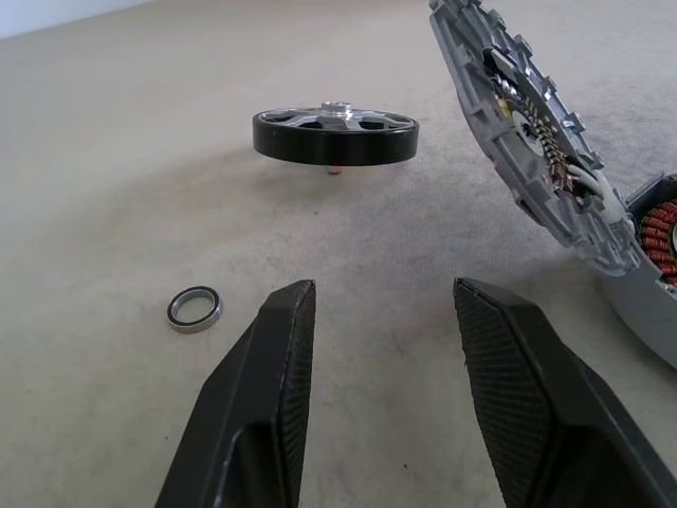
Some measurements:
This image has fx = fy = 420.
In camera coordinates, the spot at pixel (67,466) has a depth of 11.4 centimeters.
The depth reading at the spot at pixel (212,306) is 15.4 centimeters.
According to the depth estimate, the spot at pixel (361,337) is 13.9 centimeters from the camera.
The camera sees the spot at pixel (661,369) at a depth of 12.3 centimeters.
